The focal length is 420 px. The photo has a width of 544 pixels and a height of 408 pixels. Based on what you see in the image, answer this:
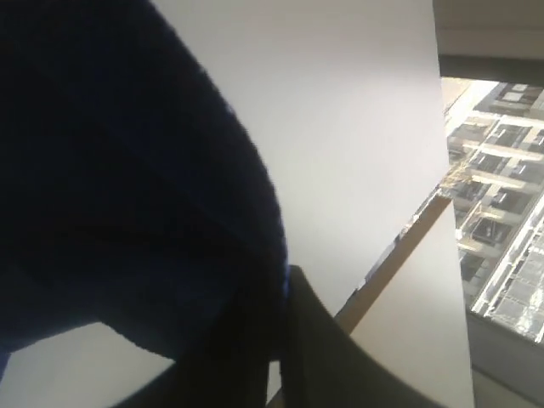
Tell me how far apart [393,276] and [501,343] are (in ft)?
5.457

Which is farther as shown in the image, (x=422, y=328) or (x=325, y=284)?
(x=422, y=328)

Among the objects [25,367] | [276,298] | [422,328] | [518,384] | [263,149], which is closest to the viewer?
[276,298]

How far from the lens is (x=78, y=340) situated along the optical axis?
24.4 centimetres

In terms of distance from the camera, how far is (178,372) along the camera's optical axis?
0.068 metres

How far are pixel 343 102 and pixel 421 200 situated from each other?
0.197 metres

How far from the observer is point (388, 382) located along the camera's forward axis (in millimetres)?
65

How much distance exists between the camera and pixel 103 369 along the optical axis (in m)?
0.260

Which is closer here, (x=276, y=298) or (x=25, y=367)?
(x=276, y=298)

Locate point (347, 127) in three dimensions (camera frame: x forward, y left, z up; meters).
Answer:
(0.364, -0.066, 0.052)

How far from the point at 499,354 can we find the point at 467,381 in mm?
1181

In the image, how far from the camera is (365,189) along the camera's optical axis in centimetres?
40.8

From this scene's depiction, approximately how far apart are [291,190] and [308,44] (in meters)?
0.112

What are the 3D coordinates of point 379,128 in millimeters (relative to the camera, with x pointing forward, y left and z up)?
(397, -103, 55)

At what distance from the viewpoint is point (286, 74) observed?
303 mm

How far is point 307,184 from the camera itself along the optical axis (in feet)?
1.142

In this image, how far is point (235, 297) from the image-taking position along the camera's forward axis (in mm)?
96
